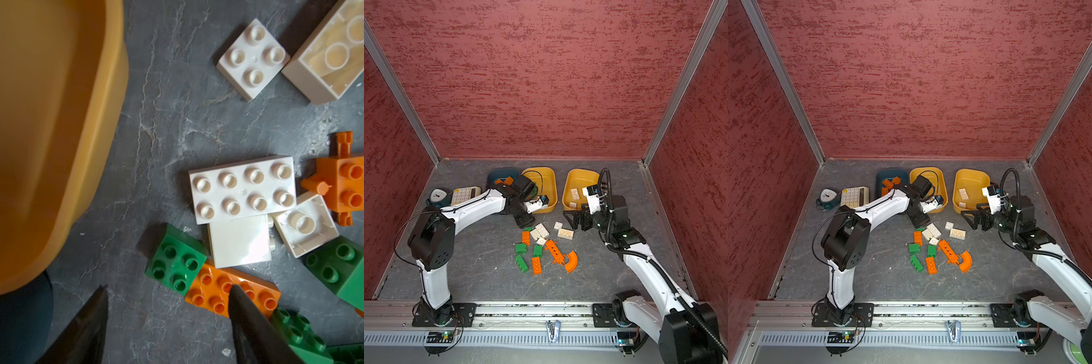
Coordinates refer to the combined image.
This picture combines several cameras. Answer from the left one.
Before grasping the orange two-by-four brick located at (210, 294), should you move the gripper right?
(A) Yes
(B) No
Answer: A
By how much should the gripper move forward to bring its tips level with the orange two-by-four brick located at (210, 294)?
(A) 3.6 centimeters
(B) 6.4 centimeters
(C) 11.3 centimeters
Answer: A
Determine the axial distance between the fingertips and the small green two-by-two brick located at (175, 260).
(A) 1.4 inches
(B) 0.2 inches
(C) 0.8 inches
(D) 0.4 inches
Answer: A
